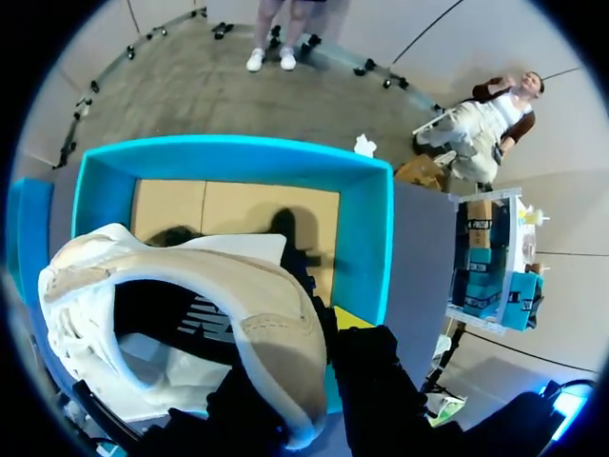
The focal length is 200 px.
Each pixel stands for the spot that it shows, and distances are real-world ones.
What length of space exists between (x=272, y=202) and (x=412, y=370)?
508mm

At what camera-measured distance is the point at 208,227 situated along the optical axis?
26.5cm

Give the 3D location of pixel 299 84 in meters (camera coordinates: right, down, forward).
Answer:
(-0.130, -1.024, 1.088)

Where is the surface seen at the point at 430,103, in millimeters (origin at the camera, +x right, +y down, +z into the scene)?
(1115, -1298, 1444)

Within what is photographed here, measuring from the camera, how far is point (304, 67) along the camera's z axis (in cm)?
109.8

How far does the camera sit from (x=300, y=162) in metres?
0.20

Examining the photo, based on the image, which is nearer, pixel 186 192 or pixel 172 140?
pixel 172 140

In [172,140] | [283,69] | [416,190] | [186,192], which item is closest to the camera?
[172,140]

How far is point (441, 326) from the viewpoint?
406 millimetres

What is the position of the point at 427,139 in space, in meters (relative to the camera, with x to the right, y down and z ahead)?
(0.808, -0.699, 1.202)

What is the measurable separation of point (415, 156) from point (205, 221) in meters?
1.54

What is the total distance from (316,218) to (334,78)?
1.42 m

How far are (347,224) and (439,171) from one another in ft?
4.11

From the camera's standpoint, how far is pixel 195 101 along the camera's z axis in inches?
35.43

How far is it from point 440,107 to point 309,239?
2.02m

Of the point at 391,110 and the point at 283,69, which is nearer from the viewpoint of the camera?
the point at 283,69

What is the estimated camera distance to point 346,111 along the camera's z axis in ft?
3.87

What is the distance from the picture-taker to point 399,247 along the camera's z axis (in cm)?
36.0

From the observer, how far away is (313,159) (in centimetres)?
18.9

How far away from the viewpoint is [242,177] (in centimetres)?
25.3

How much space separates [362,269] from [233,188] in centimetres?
21.4

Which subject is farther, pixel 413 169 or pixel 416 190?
pixel 413 169

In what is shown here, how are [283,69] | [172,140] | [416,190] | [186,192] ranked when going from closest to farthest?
1. [172,140]
2. [186,192]
3. [416,190]
4. [283,69]
